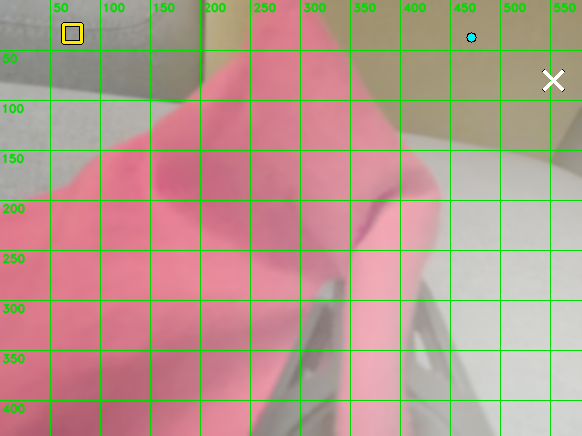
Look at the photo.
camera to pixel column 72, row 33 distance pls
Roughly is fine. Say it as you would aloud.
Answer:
Forty-seven centimetres.
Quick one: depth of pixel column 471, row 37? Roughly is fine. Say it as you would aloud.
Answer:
Forty-two centimetres.
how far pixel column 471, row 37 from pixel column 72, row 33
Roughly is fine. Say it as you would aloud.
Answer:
Twenty-nine centimetres.
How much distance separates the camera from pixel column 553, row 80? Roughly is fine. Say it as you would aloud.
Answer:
Forty-five centimetres.
